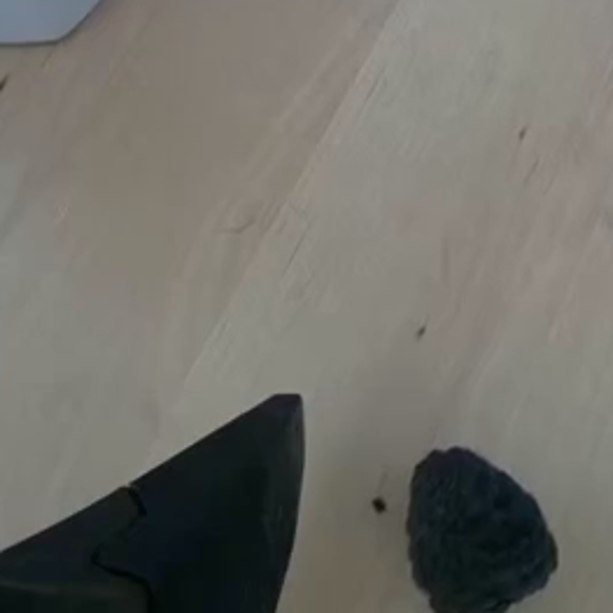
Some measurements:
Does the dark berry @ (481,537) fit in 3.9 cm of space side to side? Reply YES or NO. YES
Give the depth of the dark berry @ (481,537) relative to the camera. 0.123 m
